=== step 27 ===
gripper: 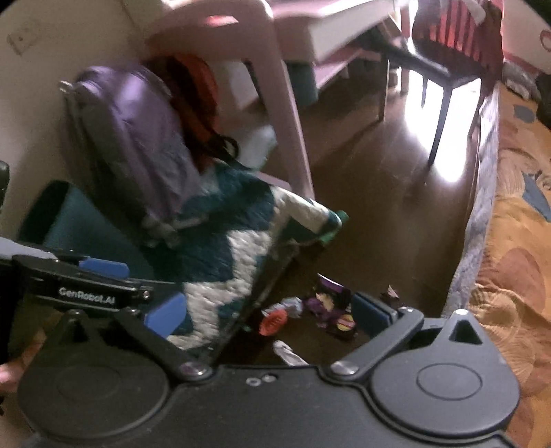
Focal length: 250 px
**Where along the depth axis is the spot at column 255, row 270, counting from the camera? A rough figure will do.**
60cm.

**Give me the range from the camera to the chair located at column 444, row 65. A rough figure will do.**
66cm.

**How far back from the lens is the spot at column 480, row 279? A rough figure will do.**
36cm.

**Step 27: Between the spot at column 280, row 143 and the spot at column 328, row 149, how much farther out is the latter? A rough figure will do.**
55cm.

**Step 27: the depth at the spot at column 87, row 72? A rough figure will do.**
35cm.

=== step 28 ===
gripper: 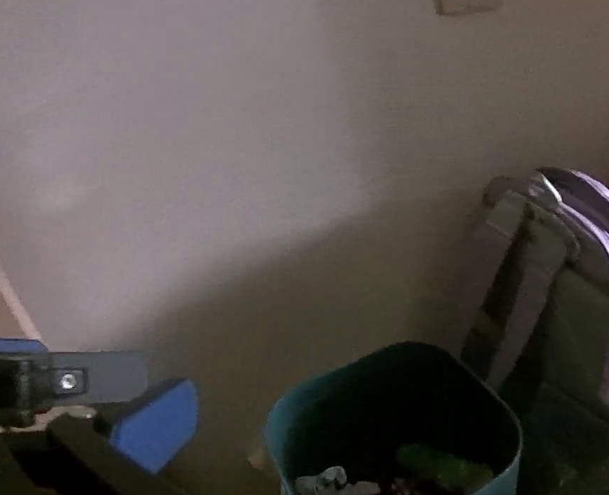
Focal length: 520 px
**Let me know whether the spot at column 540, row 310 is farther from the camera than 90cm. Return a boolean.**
False

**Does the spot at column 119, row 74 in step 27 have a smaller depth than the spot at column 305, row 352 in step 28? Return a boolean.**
True

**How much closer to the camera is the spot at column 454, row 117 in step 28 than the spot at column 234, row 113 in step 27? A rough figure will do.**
24cm.

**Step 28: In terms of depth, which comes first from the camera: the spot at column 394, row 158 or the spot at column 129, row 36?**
The spot at column 129, row 36.

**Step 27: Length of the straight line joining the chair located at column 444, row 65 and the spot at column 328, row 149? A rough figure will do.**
67cm.

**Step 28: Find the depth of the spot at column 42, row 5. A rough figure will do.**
55cm.

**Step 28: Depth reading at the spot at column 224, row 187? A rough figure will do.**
68cm.

